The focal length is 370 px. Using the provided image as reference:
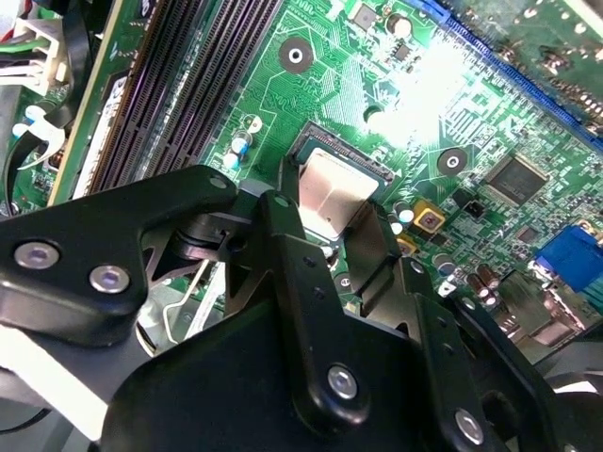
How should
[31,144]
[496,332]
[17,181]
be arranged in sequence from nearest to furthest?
[496,332] → [31,144] → [17,181]

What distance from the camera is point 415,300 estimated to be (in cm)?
10.2

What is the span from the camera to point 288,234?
9.9cm

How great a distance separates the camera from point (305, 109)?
0.139 metres

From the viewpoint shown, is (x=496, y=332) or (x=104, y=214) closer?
(x=104, y=214)

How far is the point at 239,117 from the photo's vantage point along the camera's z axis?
0.140m

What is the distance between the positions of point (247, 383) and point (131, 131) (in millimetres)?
110

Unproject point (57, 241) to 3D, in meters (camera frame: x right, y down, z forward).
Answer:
(-0.044, 0.003, 0.067)

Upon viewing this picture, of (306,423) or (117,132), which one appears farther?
(117,132)

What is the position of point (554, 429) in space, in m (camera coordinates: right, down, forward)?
(0.058, 0.047, 0.085)

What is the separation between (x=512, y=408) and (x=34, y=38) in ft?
0.541

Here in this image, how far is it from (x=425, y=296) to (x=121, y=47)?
112mm

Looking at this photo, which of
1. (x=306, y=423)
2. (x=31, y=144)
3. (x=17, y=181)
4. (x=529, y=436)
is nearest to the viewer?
(x=306, y=423)

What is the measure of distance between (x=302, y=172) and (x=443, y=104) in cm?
5.8

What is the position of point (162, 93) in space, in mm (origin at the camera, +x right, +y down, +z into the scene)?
(-49, -46, 132)

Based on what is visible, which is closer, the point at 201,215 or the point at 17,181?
the point at 201,215

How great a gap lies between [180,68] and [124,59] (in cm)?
2.4

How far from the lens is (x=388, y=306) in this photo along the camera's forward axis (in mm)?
113

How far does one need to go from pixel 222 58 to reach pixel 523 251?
0.510 feet

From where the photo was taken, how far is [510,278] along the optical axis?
178 millimetres

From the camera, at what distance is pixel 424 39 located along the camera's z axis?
12.6 centimetres

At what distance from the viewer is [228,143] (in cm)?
14.6

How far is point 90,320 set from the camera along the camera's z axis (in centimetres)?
6.0
